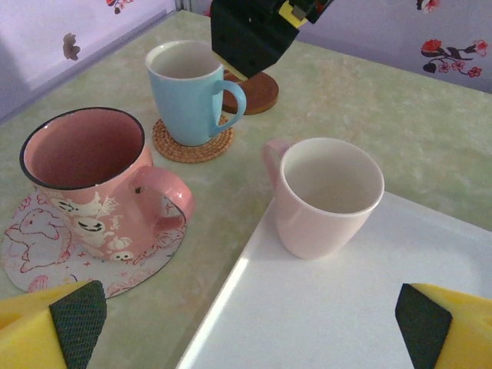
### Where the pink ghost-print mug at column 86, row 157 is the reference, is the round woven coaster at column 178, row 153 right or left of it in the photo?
right

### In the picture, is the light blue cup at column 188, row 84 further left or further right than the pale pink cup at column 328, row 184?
left

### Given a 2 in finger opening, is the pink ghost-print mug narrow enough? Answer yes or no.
no

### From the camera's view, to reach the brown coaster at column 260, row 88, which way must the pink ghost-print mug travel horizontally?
right

